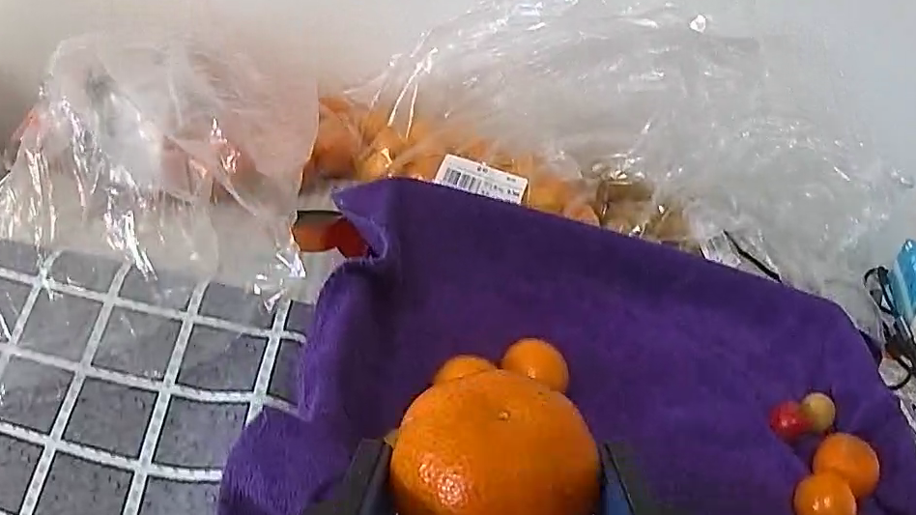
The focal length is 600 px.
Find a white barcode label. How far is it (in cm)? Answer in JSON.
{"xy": [482, 183], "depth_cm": 37.4}
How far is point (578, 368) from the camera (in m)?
0.304
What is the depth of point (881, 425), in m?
0.305
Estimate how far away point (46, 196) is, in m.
0.232
